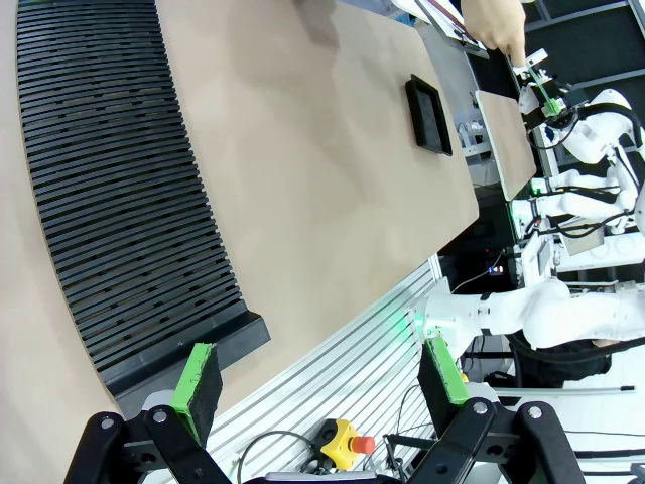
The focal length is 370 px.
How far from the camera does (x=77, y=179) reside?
0.282 metres

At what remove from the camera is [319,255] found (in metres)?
0.525

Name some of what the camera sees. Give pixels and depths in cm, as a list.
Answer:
- table [333,170]: 57.2 cm
- slotted rack [112,180]: 30.7 cm

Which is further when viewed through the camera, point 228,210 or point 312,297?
point 312,297

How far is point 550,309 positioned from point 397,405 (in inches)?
17.70

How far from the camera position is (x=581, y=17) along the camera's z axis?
113.80 inches

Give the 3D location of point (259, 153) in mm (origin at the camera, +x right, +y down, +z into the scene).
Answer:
(-83, -124, 471)

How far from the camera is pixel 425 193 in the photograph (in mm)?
784

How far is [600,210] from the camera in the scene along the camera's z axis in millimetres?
1685

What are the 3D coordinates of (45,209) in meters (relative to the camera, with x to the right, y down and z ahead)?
(-0.245, -0.034, 0.258)

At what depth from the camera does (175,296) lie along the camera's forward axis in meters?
0.340

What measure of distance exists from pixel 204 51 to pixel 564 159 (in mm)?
4936

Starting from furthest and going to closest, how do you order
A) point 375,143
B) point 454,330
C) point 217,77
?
point 454,330, point 375,143, point 217,77

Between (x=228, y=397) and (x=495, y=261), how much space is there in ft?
8.634

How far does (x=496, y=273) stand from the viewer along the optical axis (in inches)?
108.10

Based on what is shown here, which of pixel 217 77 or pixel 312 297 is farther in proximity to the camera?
pixel 312 297

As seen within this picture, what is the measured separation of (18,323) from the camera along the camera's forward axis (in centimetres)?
23.2

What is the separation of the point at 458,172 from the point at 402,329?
44.7 centimetres
